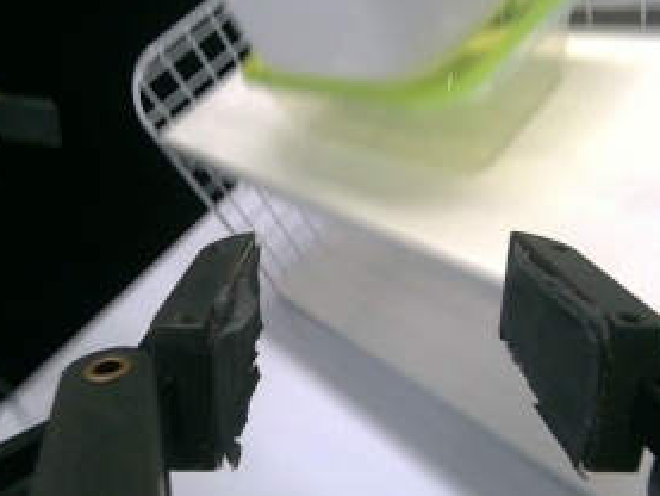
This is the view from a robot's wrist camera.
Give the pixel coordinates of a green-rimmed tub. column 430, row 89
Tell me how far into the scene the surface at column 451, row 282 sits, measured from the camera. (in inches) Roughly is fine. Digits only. 17
